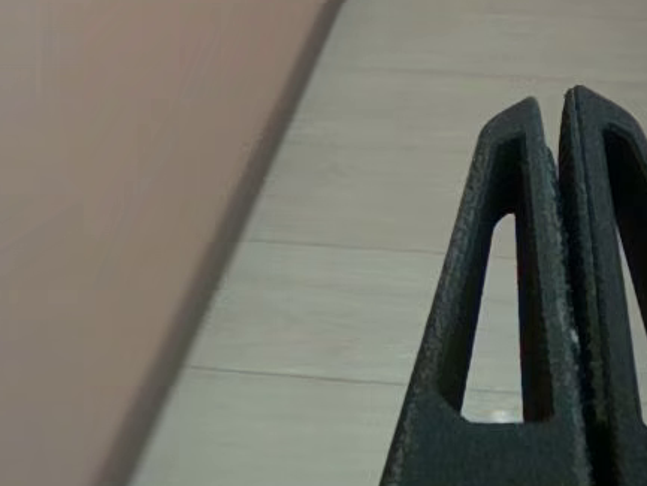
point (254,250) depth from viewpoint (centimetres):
113.3
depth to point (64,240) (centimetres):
79.3
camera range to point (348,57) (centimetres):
143.4
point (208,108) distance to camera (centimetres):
105.4
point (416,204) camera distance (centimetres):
117.1
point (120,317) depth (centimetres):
89.9
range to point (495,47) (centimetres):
142.6
